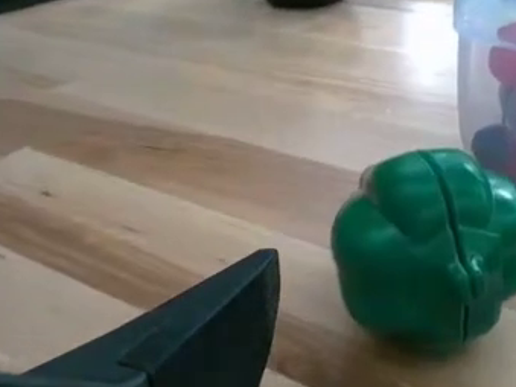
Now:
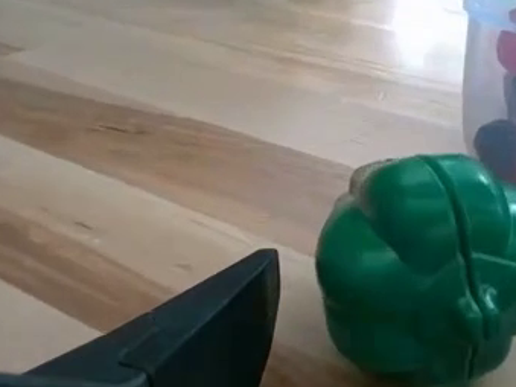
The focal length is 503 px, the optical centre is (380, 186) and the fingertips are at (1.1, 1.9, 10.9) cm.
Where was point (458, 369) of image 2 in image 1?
[454, 328]
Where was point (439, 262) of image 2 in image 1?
[432, 233]
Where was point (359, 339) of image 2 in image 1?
[368, 302]
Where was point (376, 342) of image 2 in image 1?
[382, 303]
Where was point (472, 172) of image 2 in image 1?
[459, 162]
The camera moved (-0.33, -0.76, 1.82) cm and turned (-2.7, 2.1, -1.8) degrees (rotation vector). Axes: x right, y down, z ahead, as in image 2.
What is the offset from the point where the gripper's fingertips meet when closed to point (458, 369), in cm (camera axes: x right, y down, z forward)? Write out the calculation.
In image 1: (454, 328)
Lens distortion: small
Corrected for the turn = (454, 328) rotated by (2.7, -2.1, 1.8) degrees = (430, 304)
Parallax in y = 304 - 369 = -65 px
Pixels from centre = 304 - 186 = 118 px
Depth = (focal length * move down - pixels from centre * move ahead) / parallax = (503 * (-0.76) - 118 * 1.82) / (-65) = (-382.28 - 214.76) / (-65) = -597.04 / (-65) = 9.2 cm
Right of the camera = (x - centre x) * depth / focal length = (458 - 380) * 9.2 / 503 = 1.4 cm
Down from the camera = (y - centre y) * depth / focal length = (369 - 186) * 9.2 / 503 = 3.3 cm
From the fingertips = (right, down, depth) - fingertips = (1.4, 3.3, 9.2) - (1.1, 1.9, 10.9) = (0.3, 1.4, -1.7) cm
Would closing now pinch that exact spot? yes
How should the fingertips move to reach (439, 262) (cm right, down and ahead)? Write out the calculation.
In image 1: (432, 233)
Lens distortion: small
Corrected for the turn = (432, 233) rotated by (2.7, -2.1, 1.8) degrees = (412, 210)
Parallax in y = 210 - 262 = -52 px
Pixels from centre = 210 - 186 = 24 px
Depth = (focal length * move down - pixels from centre * move ahead) / parallax = (503 * (-0.76) - 24 * 1.82) / (-52) = (-382.28 - 43.68) / (-52) = -425.96 / (-52) = 8.2 cm
Right of the camera = (x - centre x) * depth / focal length = (439 - 380) * 8.2 / 503 = 1.0 cm
Down from the camera = (y - centre y) * depth / focal length = (262 - 186) * 8.2 / 503 = 1.2 cm
From the fingertips = (right, down, depth) - fingertips = (1.0, 1.2, 8.2) - (1.1, 1.9, 10.9) = (-0.1, -0.7, -2.7) cm
Would closing now pinch that exact spot? maybe
